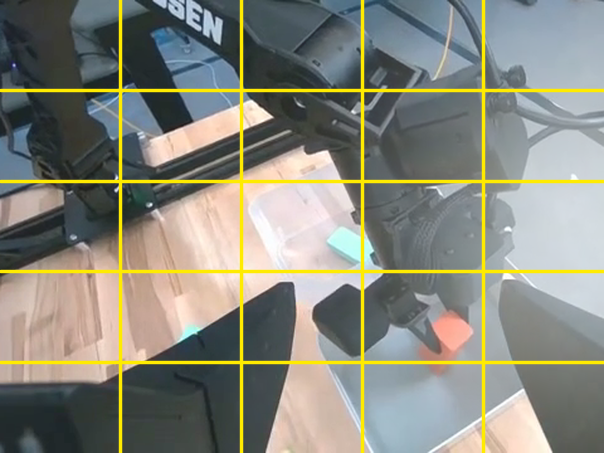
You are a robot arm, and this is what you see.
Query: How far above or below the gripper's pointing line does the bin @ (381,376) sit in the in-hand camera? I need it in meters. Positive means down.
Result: 0.238
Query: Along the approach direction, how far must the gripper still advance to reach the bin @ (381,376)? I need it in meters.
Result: 0.245
